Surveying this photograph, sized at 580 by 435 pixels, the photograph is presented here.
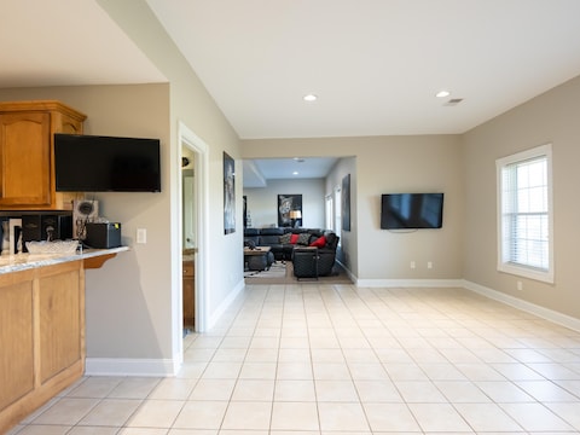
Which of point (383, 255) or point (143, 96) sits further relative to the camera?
point (383, 255)

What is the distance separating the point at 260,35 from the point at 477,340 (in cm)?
354

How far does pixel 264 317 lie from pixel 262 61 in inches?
115

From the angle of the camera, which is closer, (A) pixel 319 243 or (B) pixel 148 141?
(B) pixel 148 141

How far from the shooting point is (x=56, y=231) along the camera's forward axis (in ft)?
8.44

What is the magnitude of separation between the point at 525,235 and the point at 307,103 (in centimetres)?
339

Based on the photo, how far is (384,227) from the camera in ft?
19.5

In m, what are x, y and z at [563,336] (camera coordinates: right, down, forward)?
(2.83, 1.23, 3.56)

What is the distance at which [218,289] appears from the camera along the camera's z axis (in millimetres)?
4250

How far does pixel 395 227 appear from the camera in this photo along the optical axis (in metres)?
5.91

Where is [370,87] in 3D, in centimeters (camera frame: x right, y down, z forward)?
(91, -147, 385)

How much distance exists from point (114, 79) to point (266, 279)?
4852 mm

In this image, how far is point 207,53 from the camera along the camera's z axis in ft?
9.77

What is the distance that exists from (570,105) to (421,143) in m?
2.40

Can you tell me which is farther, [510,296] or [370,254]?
[370,254]

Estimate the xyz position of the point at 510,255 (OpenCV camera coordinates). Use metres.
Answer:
(3.15, 0.54, 4.89)

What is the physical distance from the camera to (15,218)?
8.73ft

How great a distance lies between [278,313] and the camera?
4.41 m

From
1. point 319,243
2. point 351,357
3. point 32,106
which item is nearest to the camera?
point 32,106

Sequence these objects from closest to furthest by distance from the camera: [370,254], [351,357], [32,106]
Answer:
[32,106] → [351,357] → [370,254]

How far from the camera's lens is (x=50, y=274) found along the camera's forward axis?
2285mm

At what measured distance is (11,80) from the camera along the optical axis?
2.60 metres

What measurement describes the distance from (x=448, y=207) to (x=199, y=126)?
15.0 feet
